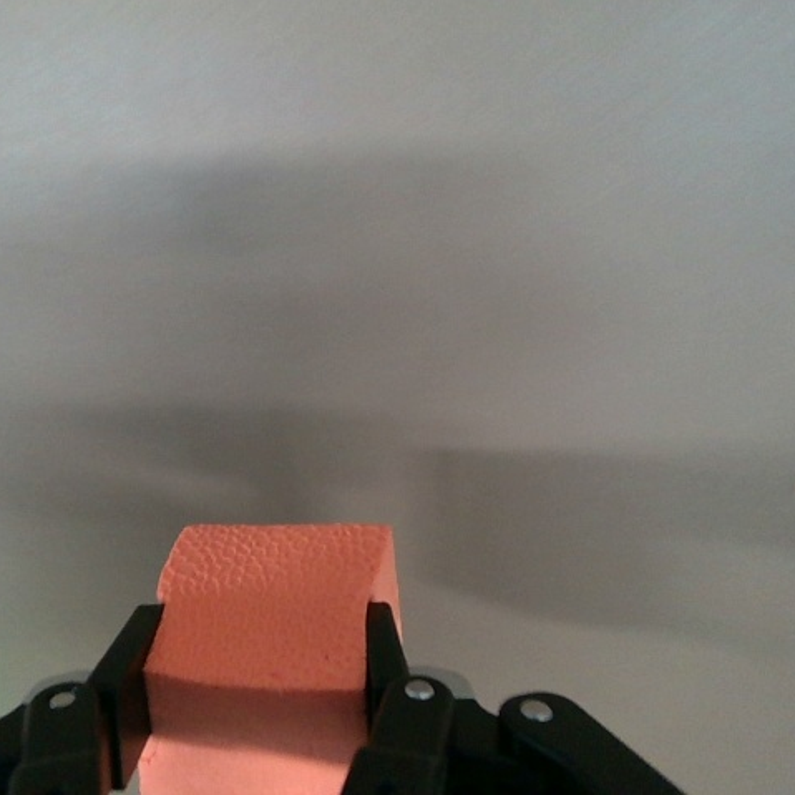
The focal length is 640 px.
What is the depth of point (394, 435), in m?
0.266
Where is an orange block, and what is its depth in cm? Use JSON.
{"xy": [258, 658], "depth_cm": 13.8}
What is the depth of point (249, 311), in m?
0.269
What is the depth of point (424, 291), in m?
0.241
